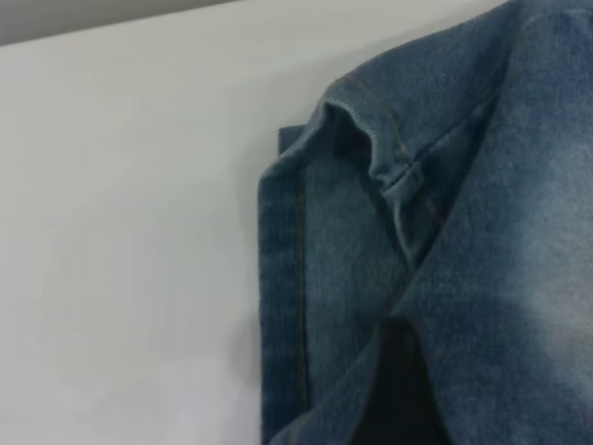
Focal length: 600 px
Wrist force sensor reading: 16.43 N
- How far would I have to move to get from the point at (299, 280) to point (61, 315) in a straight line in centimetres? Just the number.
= 9.1
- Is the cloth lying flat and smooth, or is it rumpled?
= Rumpled and folded over
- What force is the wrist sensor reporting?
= The wrist sensor is reporting a force of 16.43 N.
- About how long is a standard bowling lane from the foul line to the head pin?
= A standard bowling lane is about 18.3 metres (60 feet) from the foul line to the head pin.
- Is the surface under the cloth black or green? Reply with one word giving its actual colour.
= White
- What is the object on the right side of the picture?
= It is a piece of denim fabric, probably a garment.
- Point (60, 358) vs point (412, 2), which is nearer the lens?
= point (60, 358)
